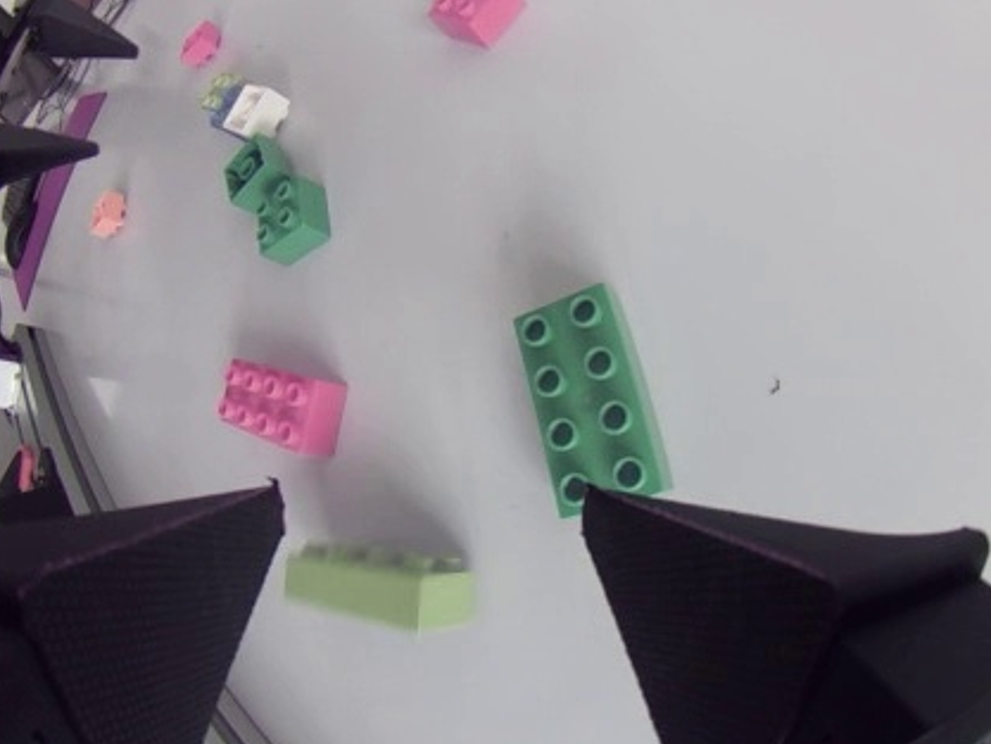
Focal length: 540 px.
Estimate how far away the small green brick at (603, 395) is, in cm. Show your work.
Real span ≈ 3.2 cm
Opposite edges: (537, 413), (643, 385)
Apparent span = √((643 - 537)² + (413 - 385)²) = 110 px
Depth = focal length × real span / apparent span = 540 × 3.2 / 110 = 15.7 cm
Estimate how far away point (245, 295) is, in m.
0.279
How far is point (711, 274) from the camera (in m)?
0.152
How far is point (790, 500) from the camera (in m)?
0.127
